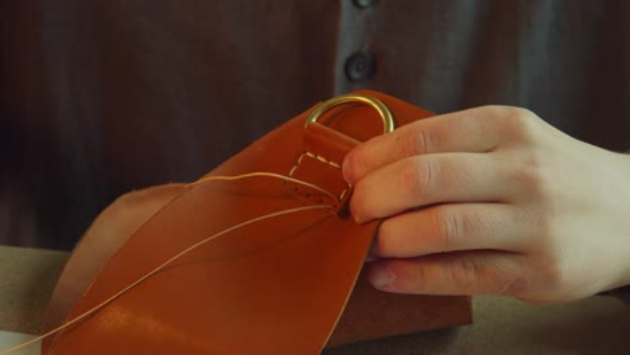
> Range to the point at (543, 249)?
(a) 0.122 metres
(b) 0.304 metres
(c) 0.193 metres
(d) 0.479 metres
d
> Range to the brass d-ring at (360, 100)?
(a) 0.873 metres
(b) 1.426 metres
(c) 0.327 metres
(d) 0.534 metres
d
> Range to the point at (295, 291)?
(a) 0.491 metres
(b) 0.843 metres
a
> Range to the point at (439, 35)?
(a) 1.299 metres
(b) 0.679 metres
b
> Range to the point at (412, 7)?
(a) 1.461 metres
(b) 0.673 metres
b
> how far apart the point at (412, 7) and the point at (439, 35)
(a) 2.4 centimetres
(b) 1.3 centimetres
a
